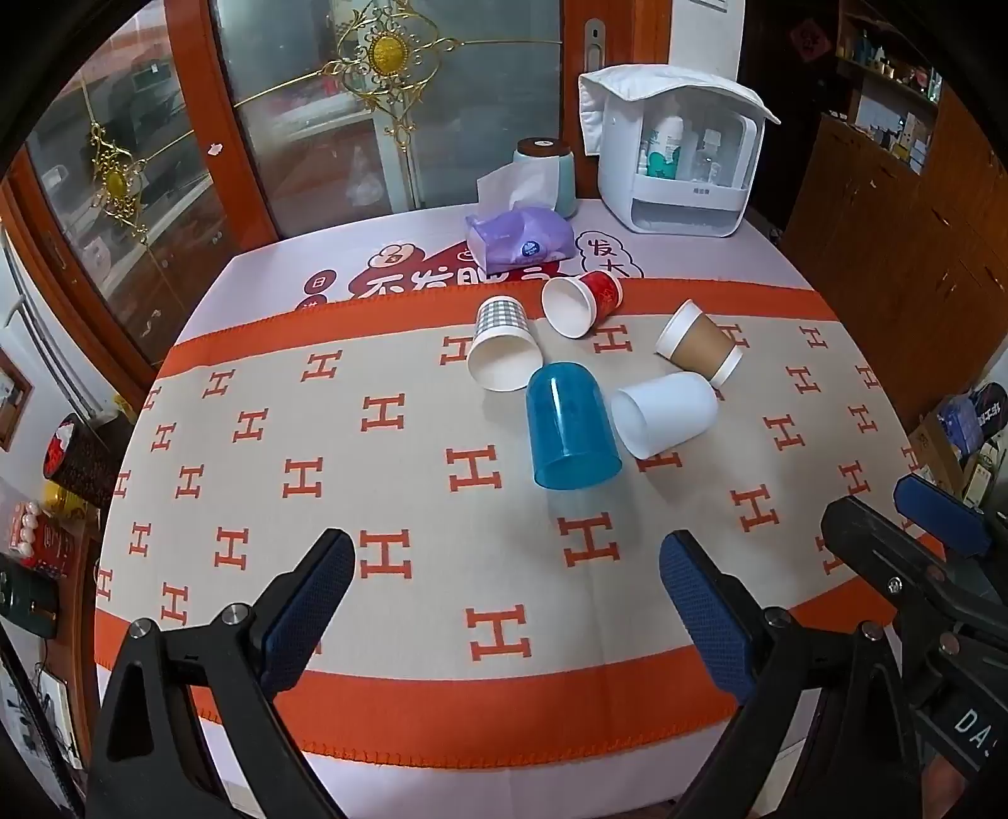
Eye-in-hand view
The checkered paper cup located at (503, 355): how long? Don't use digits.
Ten centimetres.
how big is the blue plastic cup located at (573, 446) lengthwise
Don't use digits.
Eleven centimetres.
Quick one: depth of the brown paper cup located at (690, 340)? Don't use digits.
Thirty-seven centimetres.
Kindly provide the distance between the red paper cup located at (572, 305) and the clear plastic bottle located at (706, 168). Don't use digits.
Forty centimetres.
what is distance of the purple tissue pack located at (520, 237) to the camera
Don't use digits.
Forty-nine centimetres.
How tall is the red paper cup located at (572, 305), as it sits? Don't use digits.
Seven centimetres.
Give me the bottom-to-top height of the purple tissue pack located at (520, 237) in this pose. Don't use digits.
Seven centimetres.
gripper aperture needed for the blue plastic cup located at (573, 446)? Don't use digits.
Seven centimetres.
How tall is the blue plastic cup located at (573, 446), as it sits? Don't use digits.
Six centimetres.
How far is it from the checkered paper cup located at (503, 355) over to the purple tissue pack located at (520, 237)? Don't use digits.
Twenty-two centimetres.
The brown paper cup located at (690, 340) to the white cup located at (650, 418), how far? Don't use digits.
Twelve centimetres.
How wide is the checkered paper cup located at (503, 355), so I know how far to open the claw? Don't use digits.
Six centimetres.
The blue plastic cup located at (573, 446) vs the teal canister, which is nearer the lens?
The blue plastic cup.
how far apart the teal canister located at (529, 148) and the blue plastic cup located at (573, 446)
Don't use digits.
Fifty-one centimetres.
